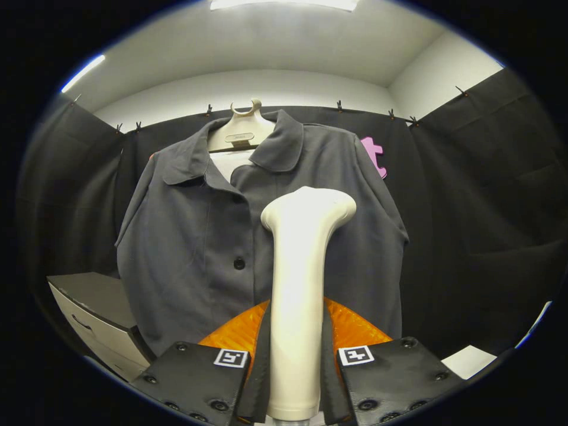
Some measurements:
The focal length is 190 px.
Operator: I need the actual distance from the cream garment steamer at [299, 278] to pixel [298, 286], not the on-screen one. Answer in metres. Number only.
Robot: 0.007
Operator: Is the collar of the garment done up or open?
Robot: The collar is open at the neck.
Operator: Of pixel [245, 322] and pixel [410, 260], which lies nearer to the camera?
Robot: pixel [245, 322]
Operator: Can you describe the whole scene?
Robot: A dark grey garment with buttons hangs on a pale hanger in front of black curtains, with a white wall and ceiling lights above. In the foreground, a black gripper with orange parts and two square markers holds a smooth cream object. A pale cabinet with a dark top stands at the left, and a pinkish-purple object shows behind the garment at the right.
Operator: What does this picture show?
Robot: A gripper holds a cream-coloured handheld device in front of a dark grey buttoned garment on a hanger.
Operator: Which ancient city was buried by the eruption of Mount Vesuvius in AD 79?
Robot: Pompeii was buried by the eruption, along with nearby towns such as Herculaneum.
Operator: If you measured from the camera, how much farther would the dark grey buttoned shirt at [195, 248] be than the cream garment steamer at [299, 278] in metres? Number only.
Robot: 0.128
